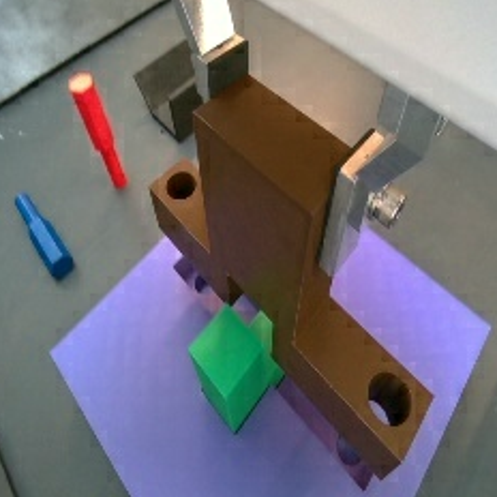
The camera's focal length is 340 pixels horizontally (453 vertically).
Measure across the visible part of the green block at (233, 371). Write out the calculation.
Physical size ≈ 5.1 cm
Edge pixels: (201, 333), (257, 399)
Apparent size = sqrt((257 - 201)^2 + (399 - 333)^2) = 87 px
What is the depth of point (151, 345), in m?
0.245
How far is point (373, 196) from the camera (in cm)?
11.0
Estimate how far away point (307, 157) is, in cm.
12.8
